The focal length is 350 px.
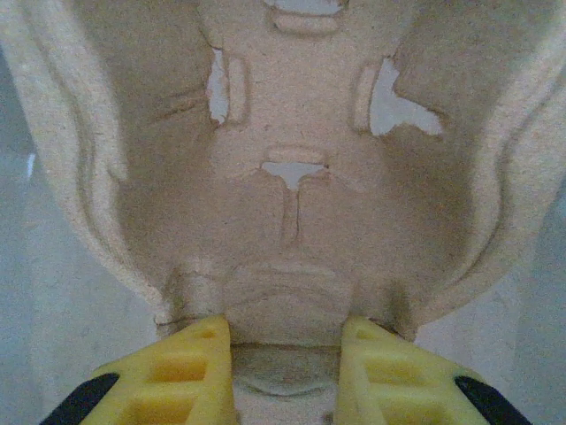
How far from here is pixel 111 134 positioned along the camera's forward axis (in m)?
0.069

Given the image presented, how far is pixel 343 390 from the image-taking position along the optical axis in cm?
6.8

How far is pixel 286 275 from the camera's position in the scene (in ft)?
0.289

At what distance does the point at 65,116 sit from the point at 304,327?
7.0 cm

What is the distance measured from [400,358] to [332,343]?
1.8 centimetres

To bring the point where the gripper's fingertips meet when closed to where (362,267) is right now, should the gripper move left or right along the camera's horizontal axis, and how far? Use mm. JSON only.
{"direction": "right", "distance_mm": 20}

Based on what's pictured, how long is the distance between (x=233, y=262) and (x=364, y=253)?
0.118 ft

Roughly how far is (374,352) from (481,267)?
0.107 ft

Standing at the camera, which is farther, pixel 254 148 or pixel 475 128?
pixel 254 148

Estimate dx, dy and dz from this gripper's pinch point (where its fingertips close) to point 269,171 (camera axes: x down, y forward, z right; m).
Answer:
(-0.046, 0.012, -0.005)

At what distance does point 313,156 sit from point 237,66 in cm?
3.4

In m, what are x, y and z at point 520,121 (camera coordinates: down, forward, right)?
(-0.017, 0.065, 0.045)

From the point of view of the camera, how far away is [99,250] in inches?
3.08

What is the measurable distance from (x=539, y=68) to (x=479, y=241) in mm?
37

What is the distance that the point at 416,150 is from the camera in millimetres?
94

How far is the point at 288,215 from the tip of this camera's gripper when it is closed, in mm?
33

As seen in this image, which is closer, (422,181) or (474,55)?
(474,55)

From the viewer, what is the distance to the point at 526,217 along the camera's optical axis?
0.073m

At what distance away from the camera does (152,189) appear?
0.087 meters

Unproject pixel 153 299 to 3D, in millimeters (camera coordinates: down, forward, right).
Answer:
(22, 87, -32)

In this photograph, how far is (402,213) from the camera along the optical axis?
3.87 inches

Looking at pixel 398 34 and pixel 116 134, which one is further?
pixel 398 34

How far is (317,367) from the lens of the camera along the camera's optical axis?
89 millimetres

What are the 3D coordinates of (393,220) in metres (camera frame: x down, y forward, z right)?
(0.002, 0.099, 0.032)
